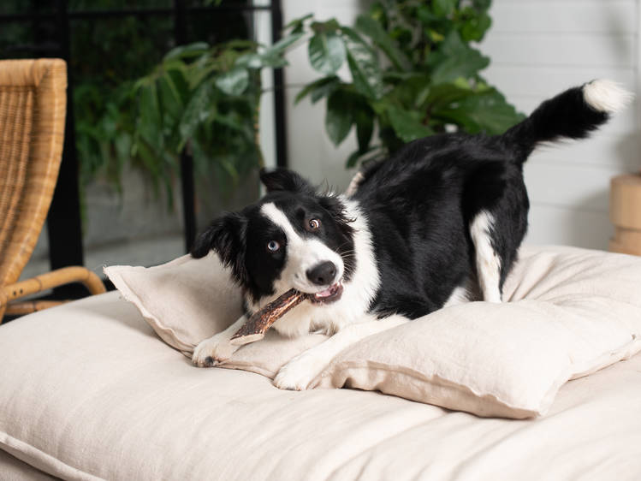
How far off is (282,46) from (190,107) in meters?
0.46

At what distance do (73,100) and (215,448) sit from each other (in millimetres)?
2396

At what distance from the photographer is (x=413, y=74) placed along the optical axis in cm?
332

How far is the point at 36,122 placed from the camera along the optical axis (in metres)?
2.38

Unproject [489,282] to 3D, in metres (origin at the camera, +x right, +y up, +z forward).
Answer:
(0.45, -0.11, 2.05)

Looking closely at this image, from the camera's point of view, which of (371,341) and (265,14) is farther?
(265,14)

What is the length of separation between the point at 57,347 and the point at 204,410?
484mm

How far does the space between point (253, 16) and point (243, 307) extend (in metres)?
2.48

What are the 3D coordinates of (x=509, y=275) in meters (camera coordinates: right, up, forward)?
(0.54, -0.10, 2.19)

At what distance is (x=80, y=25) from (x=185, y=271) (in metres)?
1.87

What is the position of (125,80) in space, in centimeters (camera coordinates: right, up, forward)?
(-91, 75, 358)

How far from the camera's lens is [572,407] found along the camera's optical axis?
4.56ft

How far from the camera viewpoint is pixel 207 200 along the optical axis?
397 cm

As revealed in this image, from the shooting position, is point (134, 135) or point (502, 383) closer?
point (502, 383)

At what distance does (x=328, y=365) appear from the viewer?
1.62 metres

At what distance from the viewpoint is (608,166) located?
356cm

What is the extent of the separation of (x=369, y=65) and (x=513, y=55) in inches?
38.0

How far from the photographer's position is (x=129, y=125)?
11.8ft

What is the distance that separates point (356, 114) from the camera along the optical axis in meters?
3.41

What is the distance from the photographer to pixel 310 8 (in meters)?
3.97

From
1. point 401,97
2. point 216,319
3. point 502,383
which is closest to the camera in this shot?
point 502,383

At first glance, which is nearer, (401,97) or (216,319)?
(216,319)

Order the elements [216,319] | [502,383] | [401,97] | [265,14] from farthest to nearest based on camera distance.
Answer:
[265,14]
[401,97]
[216,319]
[502,383]
